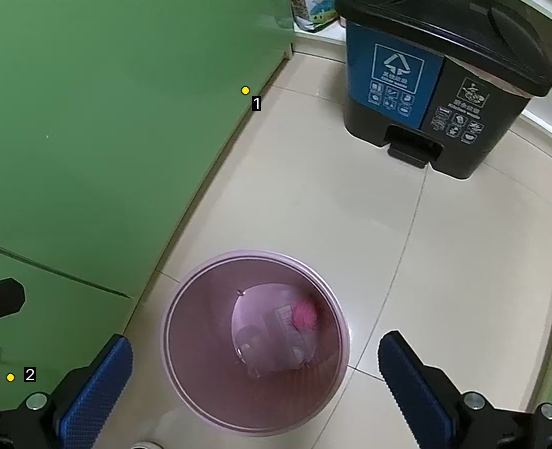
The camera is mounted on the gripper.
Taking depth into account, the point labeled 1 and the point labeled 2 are 74 cm apart.
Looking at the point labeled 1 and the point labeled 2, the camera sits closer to the point labeled 2.
